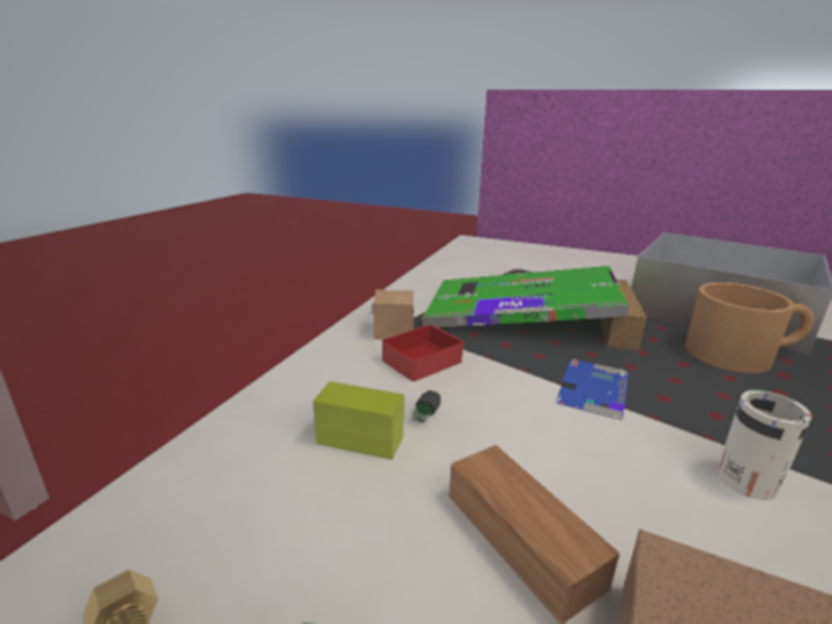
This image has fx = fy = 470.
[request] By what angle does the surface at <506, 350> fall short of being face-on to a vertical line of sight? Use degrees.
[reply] 0
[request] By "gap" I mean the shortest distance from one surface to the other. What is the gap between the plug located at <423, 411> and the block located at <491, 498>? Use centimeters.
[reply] 6.8
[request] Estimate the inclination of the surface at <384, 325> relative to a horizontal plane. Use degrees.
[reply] 90
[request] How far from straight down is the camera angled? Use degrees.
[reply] 67
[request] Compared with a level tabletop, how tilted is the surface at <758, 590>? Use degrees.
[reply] 0
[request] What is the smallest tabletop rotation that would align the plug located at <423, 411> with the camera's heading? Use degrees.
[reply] 22
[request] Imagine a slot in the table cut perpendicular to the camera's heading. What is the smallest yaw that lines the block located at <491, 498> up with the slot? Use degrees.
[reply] 59
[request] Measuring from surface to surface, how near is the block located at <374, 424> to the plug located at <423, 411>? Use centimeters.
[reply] 1.6
